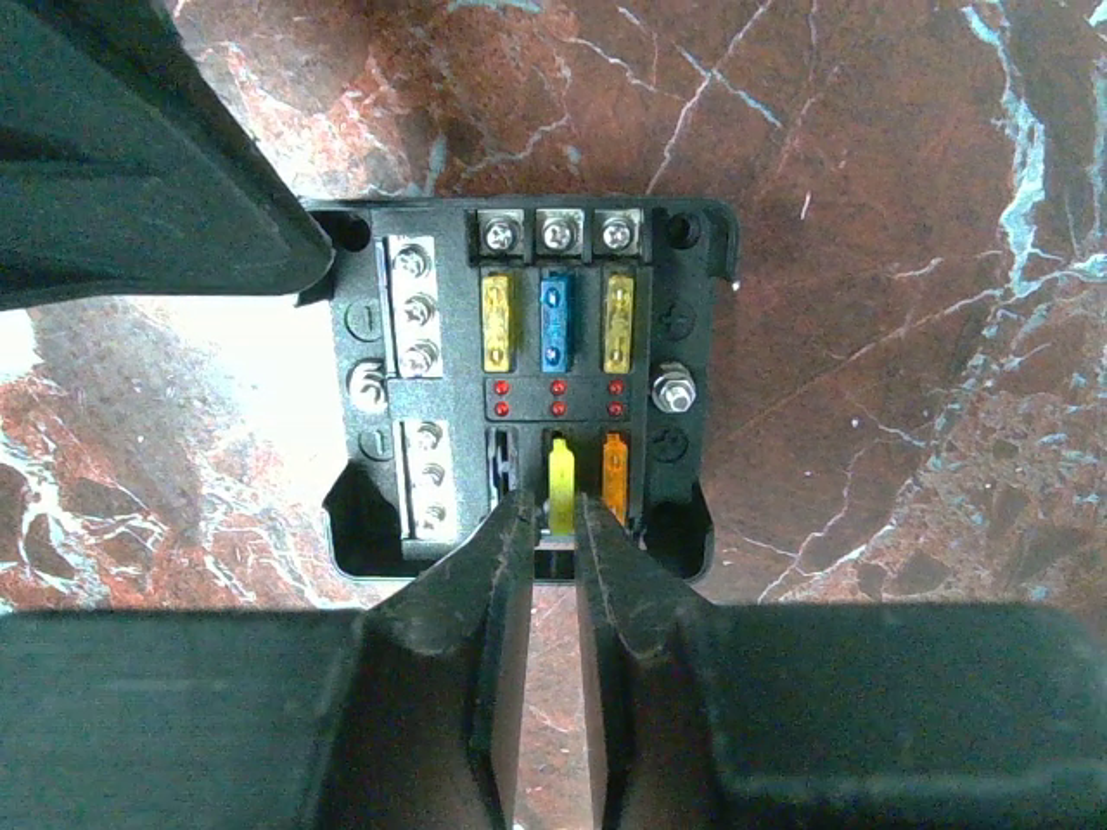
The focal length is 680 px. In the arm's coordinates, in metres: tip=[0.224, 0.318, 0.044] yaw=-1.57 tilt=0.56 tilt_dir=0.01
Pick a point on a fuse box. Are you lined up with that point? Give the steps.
Fuse box: at (524, 338)
Going straight down, the gripper lands at: (532, 499)
Offset right in the image ≈ -0.001 m
Offset up in the image ≈ 0.035 m
Image right, in the arm's axes = (cos(yaw), sin(yaw)) = (cos(-1.57), sin(-1.57)) = (0.001, -1.000)
Image up, in the arm's axes = (-sin(yaw), cos(yaw)) = (1.000, 0.001)
Move = offset right × image right + offset up × image up = -0.001 × (0.001, -1.000) + 0.035 × (1.000, 0.001) = (0.035, 0.001) m
Target = tip + move = (0.224, 0.318) + (0.035, 0.001) = (0.259, 0.319) m
Distance to move = √(0.035² + 0.001²) = 0.035 m
Lined up (within 0.02 m)? 0.035 ≥ 0.02, so no
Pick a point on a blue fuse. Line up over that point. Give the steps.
Blue fuse: at (556, 293)
Going straight down, the gripper lands at: (532, 499)
Offset right in the image ≈ 0.005 m
Offset up in the image ≈ 0.045 m
Image right, in the arm's axes = (cos(yaw), sin(yaw)) = (cos(-1.57), sin(-1.57)) = (0.001, -1.000)
Image up, in the arm's axes = (-sin(yaw), cos(yaw)) = (1.000, 0.001)
Move = offset right × image right + offset up × image up = 0.005 × (0.001, -1.000) + 0.045 × (1.000, 0.001) = (0.045, -0.005) m
Target = tip + move = (0.224, 0.318) + (0.045, -0.005) = (0.269, 0.313) m
Distance to move = √(0.045² + (-0.005)²) = 0.045 m
Lined up to begin with (within 0.02 m)? 0.045 ≥ 0.02, so no
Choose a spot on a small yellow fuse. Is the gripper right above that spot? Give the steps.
Small yellow fuse: at (563, 466)
Going straight down, the gripper lands at: (532, 499)
Offset right in the image ≈ 0.007 m
Offset up in the image ≈ 0.008 m
Image right, in the arm's axes = (cos(yaw), sin(yaw)) = (cos(-1.57), sin(-1.57)) = (0.001, -1.000)
Image up, in the arm's axes = (-sin(yaw), cos(yaw)) = (1.000, 0.001)
Move = offset right × image right + offset up × image up = 0.007 × (0.001, -1.000) + 0.008 × (1.000, 0.001) = (0.008, -0.007) m
Target = tip + move = (0.224, 0.318) + (0.008, -0.007) = (0.232, 0.311) m
Distance to move = √(0.008² + (-0.007)²) = 0.011 m
Lined up (within 0.02 m)? 0.011 < 0.02, so yes
